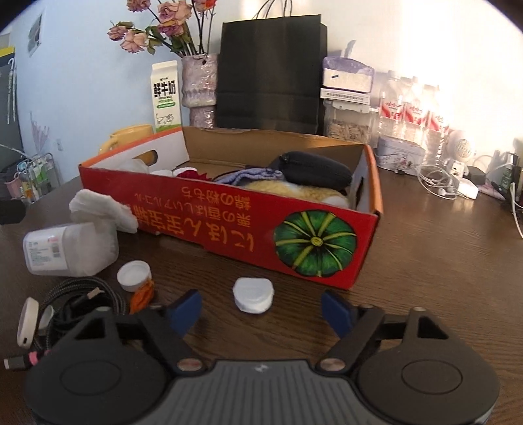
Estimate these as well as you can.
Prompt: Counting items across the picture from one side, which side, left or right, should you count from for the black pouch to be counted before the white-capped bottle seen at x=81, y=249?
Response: right

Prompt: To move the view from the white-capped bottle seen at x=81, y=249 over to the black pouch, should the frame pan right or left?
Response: right

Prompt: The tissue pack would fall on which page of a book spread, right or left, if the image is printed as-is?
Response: left

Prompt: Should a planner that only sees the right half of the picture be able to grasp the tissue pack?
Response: no

